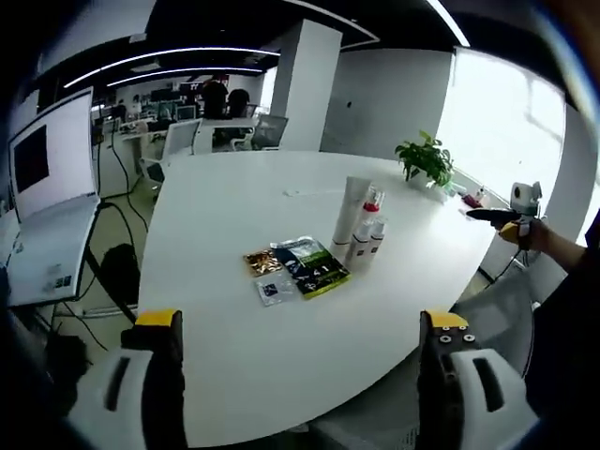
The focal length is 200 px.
<question>What's the distance to pixel (213, 131) from the camera position? [metres] Digits only.</question>
<answer>1.997</answer>
<question>Which one's further back, pixel (256, 204) or pixel (261, 339)?</question>
<answer>pixel (256, 204)</answer>
<question>Work out how far pixel (186, 94) is from the camera's viewpoint. [metres] Digits only.</question>
<answer>3.018</answer>
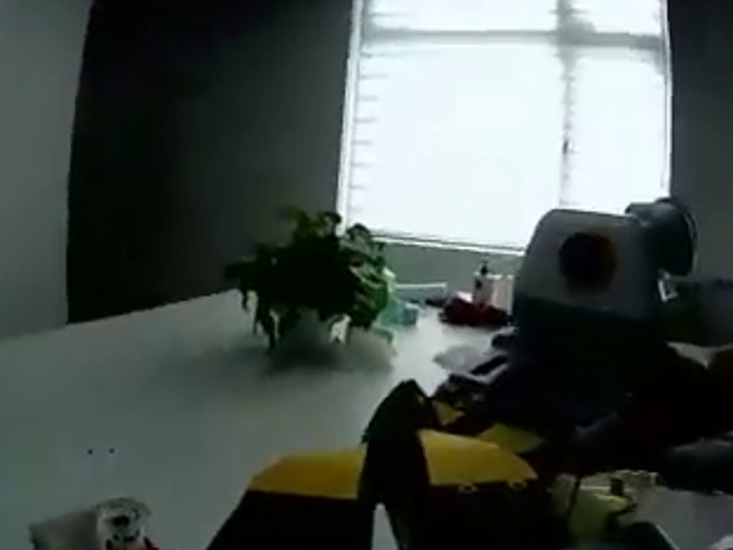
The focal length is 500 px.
<question>What's the distance to pixel (120, 38) from the camera position? [metres] Digits only.</question>
<answer>2.792</answer>
<question>Which one's further back, pixel (175, 250) or pixel (273, 346)?</question>
<answer>pixel (175, 250)</answer>
<question>Work out how far pixel (358, 283) is from the camera's viewpoint. [metres] Digits only.</question>
<answer>1.142</answer>
